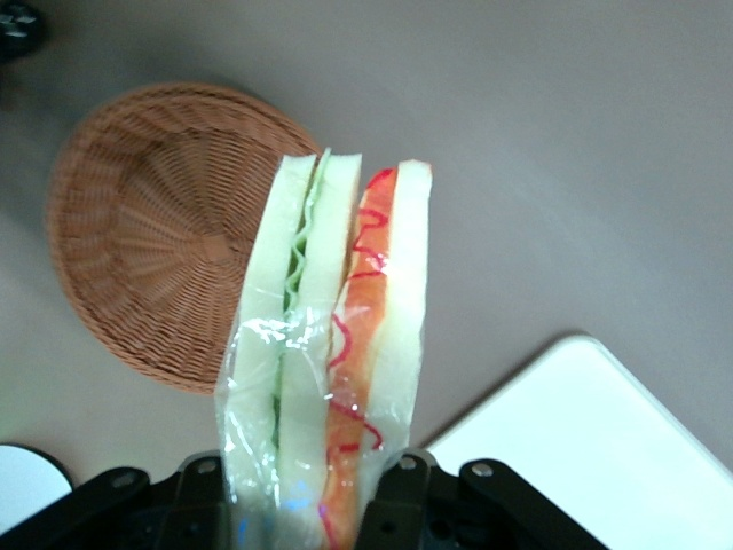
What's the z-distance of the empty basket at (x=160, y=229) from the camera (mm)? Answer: Close to 445 millimeters.
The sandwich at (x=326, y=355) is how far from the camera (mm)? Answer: 110 millimeters from the camera.
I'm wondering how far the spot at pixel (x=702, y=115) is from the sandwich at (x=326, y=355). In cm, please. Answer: My estimate is 44.3 centimeters.
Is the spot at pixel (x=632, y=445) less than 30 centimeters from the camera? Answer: Nope
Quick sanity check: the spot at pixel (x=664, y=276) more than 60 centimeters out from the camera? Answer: Nope
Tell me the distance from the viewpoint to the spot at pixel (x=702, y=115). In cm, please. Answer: That's 38.9 centimeters.
